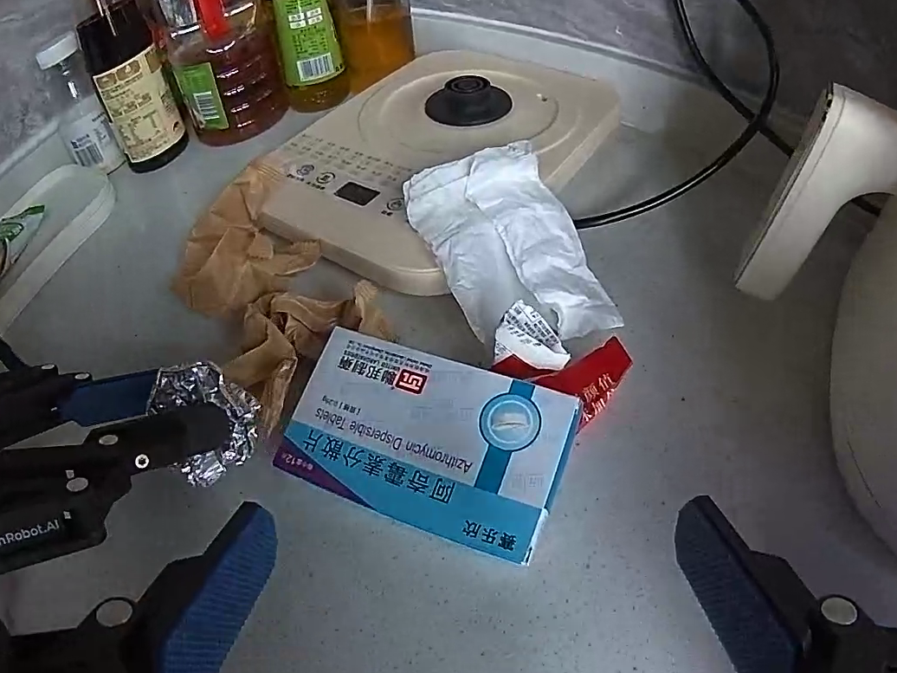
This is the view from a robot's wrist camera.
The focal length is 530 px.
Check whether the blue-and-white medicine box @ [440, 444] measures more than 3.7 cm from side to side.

yes

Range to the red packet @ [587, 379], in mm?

Maybe 211 mm.

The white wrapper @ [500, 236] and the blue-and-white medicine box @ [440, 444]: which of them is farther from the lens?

It would be the white wrapper.

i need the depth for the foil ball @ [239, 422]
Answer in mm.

About 190 mm from the camera.

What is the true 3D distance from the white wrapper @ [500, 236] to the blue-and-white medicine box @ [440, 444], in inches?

About 4.1 in.

